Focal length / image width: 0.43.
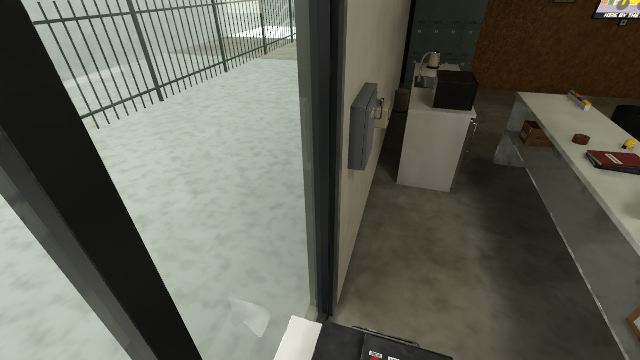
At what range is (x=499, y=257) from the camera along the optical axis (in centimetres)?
246.9

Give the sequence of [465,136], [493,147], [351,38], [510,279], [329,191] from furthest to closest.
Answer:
[493,147], [465,136], [510,279], [329,191], [351,38]

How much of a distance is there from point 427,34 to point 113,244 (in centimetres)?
656.8

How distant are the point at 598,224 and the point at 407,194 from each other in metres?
1.540

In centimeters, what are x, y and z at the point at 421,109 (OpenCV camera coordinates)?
(100.4, -69.7, 286.0)

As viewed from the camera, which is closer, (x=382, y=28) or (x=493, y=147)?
(x=382, y=28)

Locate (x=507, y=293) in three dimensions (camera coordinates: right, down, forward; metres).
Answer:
(1.416, 0.857, 2.184)

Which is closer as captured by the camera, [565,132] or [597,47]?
[565,132]

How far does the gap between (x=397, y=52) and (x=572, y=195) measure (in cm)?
290.4

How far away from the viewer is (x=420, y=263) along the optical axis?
7.961ft

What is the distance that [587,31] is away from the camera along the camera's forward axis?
17.498 ft

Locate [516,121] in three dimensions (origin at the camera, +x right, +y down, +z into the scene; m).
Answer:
(2.302, -0.685, 3.386)

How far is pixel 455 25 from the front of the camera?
5.478 metres

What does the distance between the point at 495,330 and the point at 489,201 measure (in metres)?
1.523

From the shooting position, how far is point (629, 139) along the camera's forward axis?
209.3 centimetres

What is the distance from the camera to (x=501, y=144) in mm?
3576

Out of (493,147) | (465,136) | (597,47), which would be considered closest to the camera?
(465,136)

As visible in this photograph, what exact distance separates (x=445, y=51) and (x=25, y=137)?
665.8cm

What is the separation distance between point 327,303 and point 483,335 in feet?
3.485

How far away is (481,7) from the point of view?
5.220m

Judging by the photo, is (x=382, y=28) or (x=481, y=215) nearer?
(x=382, y=28)

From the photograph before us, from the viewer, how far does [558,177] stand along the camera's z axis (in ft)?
8.612

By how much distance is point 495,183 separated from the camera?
132.66 inches
